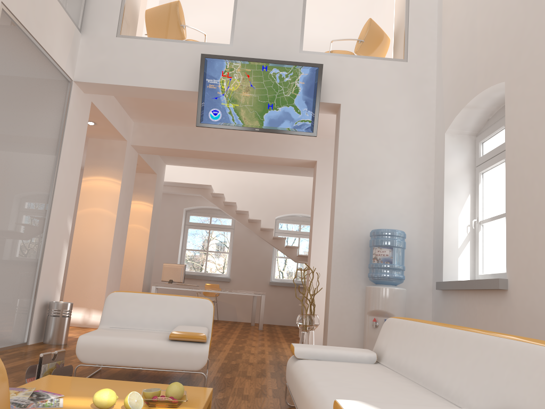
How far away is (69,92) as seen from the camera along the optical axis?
5.49 m

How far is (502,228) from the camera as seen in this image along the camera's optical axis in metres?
5.01

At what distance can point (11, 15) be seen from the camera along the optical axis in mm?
4192

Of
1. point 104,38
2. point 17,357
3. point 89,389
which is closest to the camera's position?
point 89,389

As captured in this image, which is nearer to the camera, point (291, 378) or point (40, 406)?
point (40, 406)

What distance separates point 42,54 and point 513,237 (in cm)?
470

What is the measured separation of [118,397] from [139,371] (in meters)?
1.63

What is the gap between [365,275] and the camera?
205 inches

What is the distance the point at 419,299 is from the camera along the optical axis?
516 cm

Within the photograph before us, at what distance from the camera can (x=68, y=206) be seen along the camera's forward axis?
18.7 ft

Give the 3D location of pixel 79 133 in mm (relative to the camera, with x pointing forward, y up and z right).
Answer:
(5830, 878, -2383)

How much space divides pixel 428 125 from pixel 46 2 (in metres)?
4.32

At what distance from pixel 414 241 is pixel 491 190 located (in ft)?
3.19

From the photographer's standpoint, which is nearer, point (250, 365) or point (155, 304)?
point (155, 304)

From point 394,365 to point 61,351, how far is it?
7.68ft

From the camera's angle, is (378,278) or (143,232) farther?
(143,232)

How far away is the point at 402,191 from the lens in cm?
538

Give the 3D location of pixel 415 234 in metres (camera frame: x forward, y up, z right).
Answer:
(5.29, -0.33, 1.60)

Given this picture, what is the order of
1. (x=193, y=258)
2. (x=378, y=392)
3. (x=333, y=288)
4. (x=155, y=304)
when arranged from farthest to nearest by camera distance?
(x=193, y=258) > (x=333, y=288) > (x=155, y=304) > (x=378, y=392)

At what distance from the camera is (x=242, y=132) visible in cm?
802

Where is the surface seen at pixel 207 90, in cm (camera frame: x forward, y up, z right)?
(537, 129, -74)

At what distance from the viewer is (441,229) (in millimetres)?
5058

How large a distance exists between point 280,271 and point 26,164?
961cm
